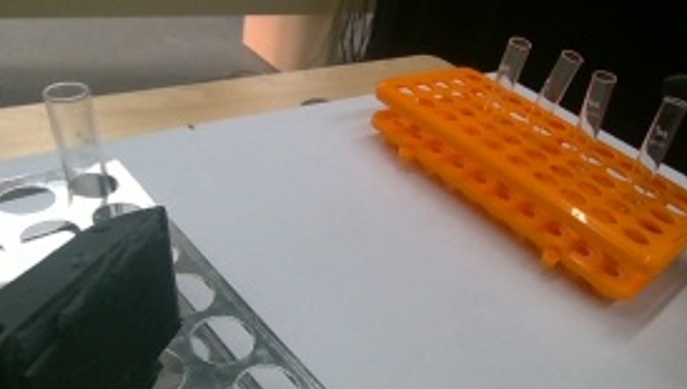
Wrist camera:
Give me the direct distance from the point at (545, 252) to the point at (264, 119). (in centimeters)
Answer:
24.2
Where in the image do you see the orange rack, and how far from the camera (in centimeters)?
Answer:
(545, 184), 34.6 centimeters
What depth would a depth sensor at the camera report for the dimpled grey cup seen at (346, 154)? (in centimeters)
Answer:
Not in view.
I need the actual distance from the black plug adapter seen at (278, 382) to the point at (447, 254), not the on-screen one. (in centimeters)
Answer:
No black plug adapter in this image.
